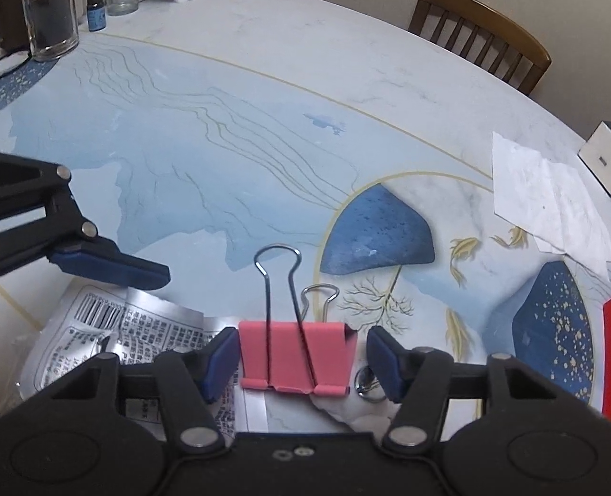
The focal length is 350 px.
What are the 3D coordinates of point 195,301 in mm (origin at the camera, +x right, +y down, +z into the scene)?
(-60, 29, 184)

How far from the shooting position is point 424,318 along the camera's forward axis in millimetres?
206

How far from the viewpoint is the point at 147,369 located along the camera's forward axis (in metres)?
0.087

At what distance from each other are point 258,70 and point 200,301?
24.9 centimetres

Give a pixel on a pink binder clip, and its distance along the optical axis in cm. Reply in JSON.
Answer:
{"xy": [297, 356], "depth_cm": 14.0}

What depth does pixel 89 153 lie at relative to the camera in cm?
22.7

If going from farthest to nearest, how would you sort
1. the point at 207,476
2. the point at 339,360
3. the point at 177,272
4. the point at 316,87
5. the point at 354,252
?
1. the point at 316,87
2. the point at 354,252
3. the point at 177,272
4. the point at 339,360
5. the point at 207,476

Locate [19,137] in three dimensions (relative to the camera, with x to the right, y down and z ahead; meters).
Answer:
(-0.249, -0.097, 0.223)

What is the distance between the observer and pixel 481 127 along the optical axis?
35.6 centimetres

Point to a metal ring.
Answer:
(367, 387)

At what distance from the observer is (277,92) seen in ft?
1.008

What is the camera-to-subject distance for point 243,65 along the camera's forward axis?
0.326m

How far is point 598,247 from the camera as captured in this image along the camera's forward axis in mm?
291

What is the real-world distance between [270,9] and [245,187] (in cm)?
37.2

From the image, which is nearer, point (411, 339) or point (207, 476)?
point (207, 476)

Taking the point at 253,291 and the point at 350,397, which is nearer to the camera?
the point at 350,397

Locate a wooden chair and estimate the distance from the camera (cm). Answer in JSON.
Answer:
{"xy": [487, 17], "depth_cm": 80.8}

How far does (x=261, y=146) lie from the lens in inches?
10.25

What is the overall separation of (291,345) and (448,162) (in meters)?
0.240

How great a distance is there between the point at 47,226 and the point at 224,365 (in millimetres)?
82
